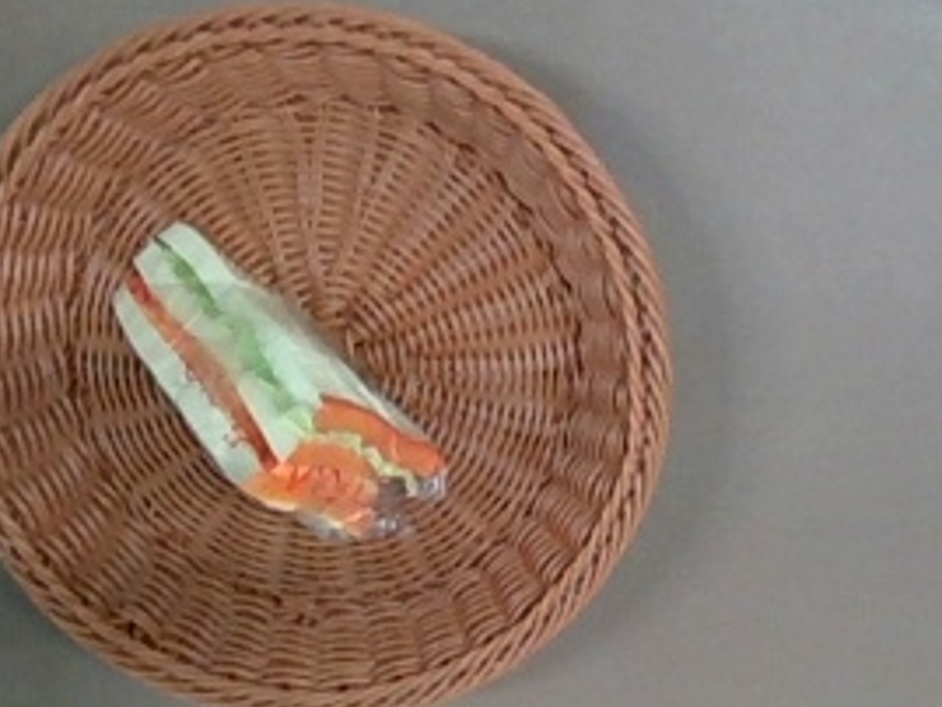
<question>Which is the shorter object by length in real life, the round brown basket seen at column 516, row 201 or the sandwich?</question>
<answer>sandwich</answer>
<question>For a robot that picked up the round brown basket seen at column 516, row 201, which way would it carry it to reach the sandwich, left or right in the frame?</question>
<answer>left</answer>
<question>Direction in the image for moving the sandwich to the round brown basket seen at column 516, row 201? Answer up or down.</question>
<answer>up</answer>
